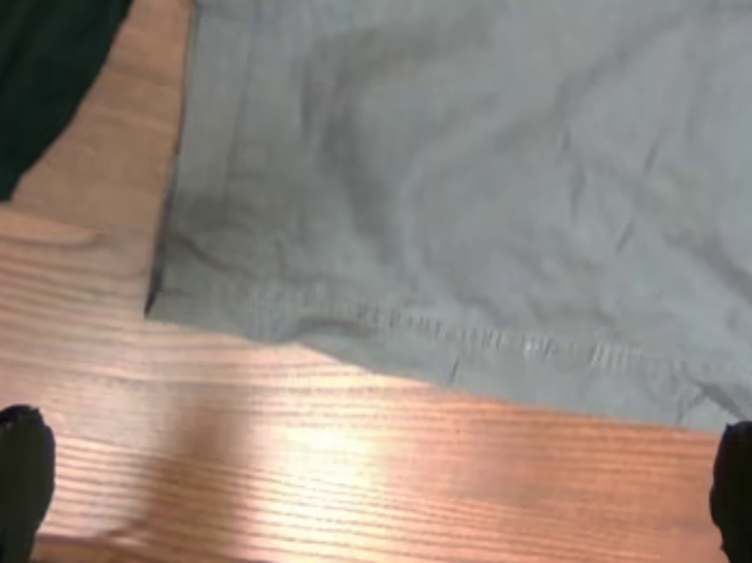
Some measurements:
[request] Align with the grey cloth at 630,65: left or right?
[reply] right
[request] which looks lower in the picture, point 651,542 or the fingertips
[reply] point 651,542
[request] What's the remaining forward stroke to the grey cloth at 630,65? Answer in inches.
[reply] 12.4in
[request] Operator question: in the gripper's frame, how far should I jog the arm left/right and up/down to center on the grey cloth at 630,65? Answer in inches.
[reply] 5.4in right, then 1.3in down
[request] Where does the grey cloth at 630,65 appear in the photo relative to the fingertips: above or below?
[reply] above
